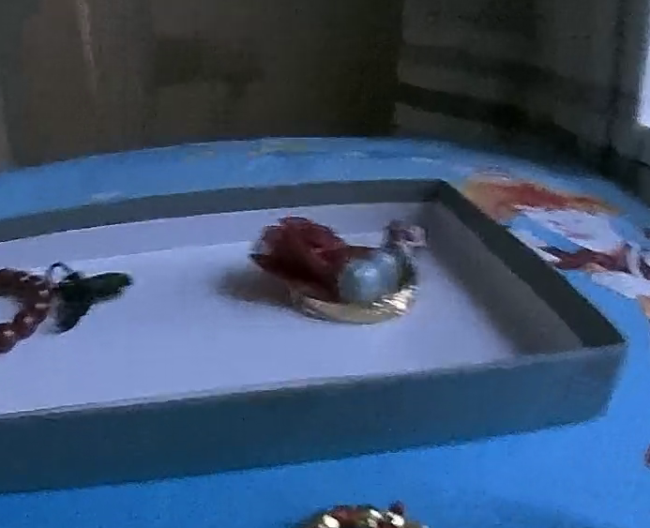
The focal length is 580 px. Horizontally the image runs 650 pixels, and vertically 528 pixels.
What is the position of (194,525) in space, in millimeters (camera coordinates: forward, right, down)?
(146, -35, 72)

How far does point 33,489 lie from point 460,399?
0.14 m

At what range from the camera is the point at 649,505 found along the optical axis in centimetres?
16.1

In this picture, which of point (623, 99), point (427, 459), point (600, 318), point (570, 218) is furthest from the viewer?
point (623, 99)

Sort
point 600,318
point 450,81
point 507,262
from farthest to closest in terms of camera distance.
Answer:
1. point 450,81
2. point 507,262
3. point 600,318

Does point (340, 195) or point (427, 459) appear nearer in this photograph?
point (427, 459)

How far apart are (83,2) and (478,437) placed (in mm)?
944

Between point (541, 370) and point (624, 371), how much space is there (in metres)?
0.08

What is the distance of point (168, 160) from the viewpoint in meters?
0.48

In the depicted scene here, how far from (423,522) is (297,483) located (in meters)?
0.04

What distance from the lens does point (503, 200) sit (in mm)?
429

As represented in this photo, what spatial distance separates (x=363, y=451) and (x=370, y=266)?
0.307 feet

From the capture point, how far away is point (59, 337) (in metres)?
0.23

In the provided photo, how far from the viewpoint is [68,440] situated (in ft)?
0.47

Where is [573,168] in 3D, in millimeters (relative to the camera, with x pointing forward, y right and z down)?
(563, 259, -111)

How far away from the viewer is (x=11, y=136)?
89.2cm

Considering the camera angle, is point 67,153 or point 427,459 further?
point 67,153

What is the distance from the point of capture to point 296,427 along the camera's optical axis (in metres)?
0.16

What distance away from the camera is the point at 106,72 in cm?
90.8

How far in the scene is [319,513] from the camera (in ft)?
0.48

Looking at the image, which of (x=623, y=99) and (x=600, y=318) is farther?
(x=623, y=99)

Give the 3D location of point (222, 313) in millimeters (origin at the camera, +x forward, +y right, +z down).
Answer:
(247, -44, 21)

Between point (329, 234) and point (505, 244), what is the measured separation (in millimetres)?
85
